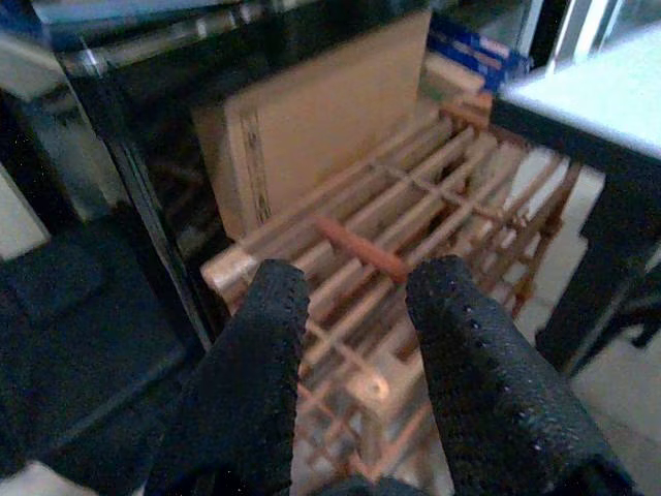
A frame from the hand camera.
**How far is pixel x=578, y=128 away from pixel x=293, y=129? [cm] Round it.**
40 cm

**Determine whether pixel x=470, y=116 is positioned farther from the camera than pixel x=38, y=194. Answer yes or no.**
No

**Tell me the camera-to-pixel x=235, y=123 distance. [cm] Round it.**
46 cm

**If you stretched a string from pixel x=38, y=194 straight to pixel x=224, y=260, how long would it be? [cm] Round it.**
70 cm

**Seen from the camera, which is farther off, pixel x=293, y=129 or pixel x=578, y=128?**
Pixel x=293, y=129

